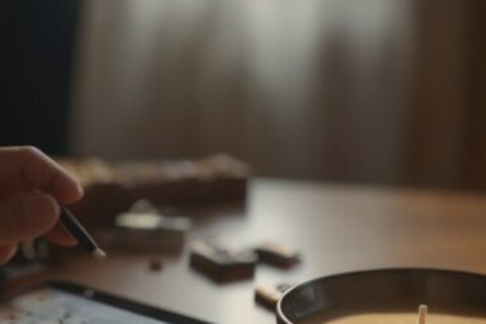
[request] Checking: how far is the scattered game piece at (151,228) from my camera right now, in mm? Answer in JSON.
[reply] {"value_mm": 1232}
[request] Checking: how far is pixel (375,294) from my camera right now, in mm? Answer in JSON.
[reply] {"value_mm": 969}
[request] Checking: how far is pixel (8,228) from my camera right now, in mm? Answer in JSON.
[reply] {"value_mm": 1011}
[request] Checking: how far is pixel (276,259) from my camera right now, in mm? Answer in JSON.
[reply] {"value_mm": 1191}
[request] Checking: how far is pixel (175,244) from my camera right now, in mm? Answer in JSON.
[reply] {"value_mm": 1231}
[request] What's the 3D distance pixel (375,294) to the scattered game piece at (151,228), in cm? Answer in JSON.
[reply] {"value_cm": 28.5}
